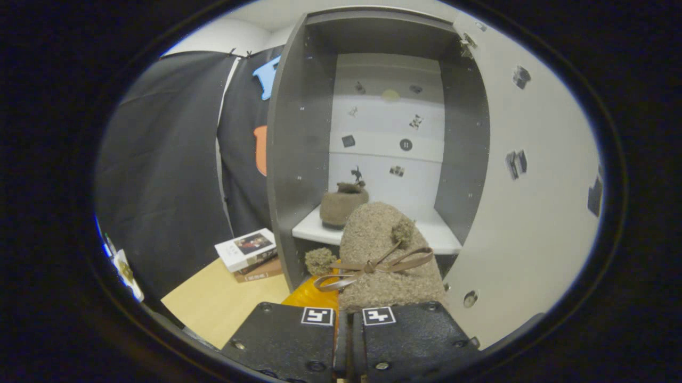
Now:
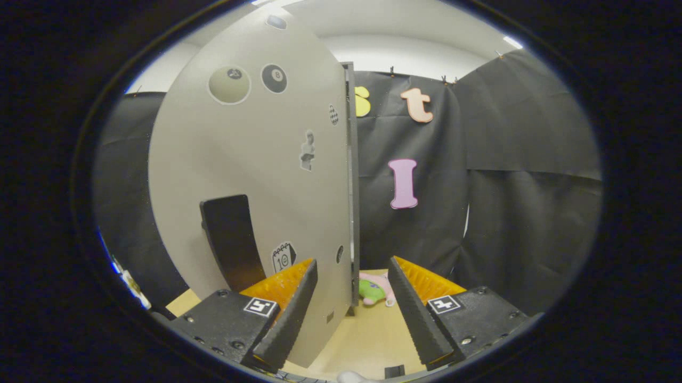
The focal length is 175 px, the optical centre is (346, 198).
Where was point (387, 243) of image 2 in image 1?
hidden
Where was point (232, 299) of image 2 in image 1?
on the gripper
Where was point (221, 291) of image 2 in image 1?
on the gripper
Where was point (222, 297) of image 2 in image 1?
on the gripper
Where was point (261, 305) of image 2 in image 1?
on the gripper
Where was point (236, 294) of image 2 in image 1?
on the gripper
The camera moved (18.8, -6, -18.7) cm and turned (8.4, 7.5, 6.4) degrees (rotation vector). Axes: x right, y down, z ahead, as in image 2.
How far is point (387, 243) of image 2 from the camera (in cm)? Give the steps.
In image 1: hidden, so can't triangulate
Estimated depth ≈ 98.6 cm
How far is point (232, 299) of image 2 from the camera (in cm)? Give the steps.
In image 1: it moves with the camera, so can't triangulate
Estimated depth ≈ 6.5 cm
